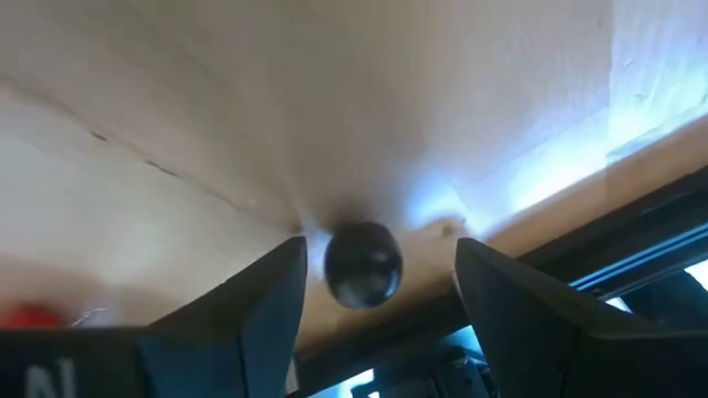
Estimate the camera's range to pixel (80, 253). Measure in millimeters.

86

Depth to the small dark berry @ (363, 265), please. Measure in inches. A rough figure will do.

4

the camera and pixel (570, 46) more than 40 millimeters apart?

yes

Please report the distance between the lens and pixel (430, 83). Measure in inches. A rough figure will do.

3

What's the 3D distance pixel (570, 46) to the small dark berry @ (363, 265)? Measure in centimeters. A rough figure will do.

7

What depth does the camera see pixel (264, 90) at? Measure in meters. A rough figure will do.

0.07

